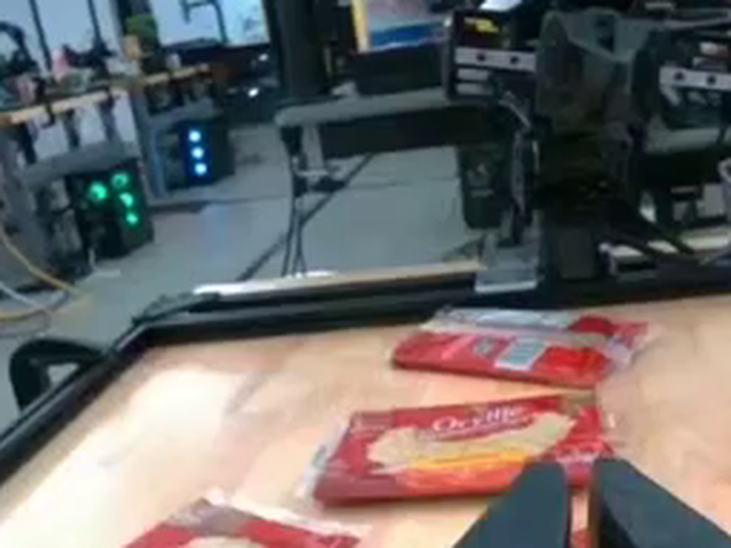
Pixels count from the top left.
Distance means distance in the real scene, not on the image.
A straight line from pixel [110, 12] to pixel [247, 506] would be 556 centimetres long.
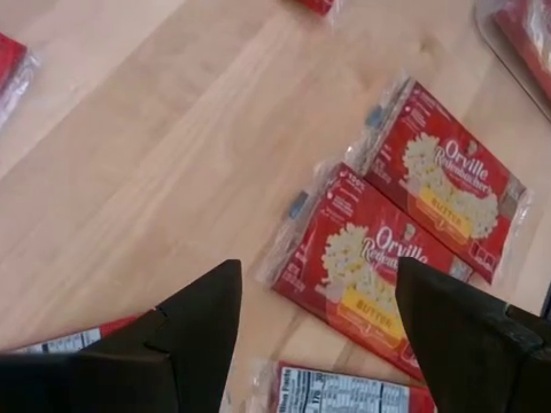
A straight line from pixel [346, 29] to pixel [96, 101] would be 20 centimetres long.
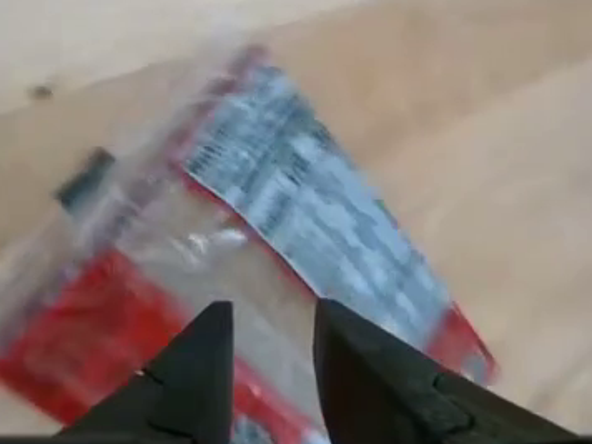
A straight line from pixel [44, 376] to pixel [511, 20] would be 19 centimetres long.
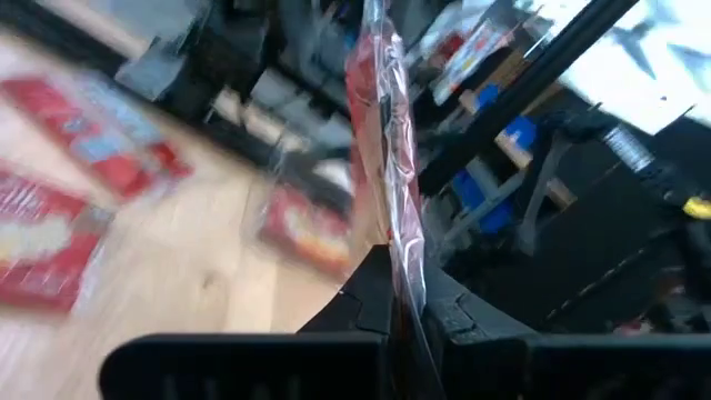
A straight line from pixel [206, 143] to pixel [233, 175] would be 6 centimetres long.
